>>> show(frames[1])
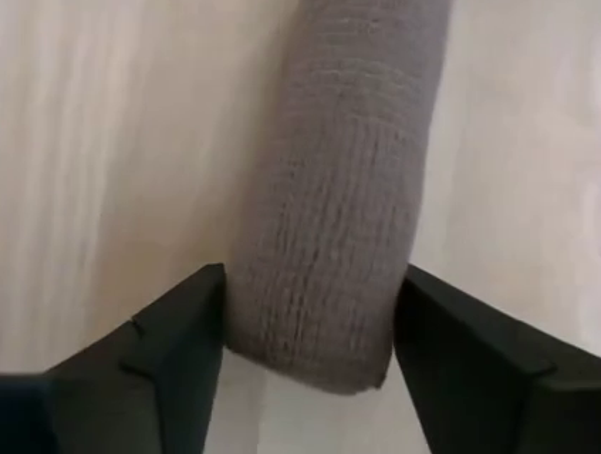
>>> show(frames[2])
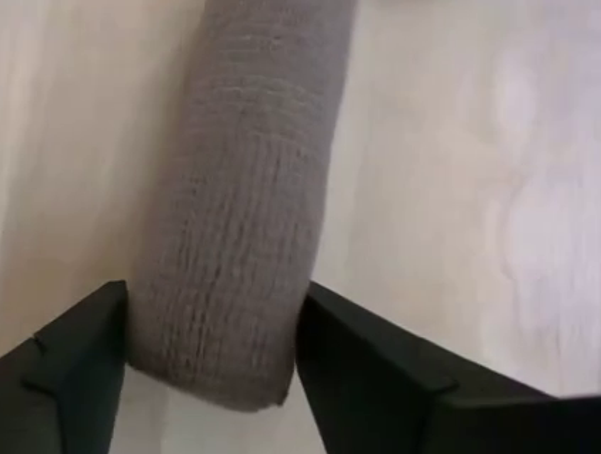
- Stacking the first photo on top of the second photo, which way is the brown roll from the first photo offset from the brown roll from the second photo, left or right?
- Right.
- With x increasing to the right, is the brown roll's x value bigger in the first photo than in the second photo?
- Yes.
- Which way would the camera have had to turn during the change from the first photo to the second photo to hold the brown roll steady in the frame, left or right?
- Left.
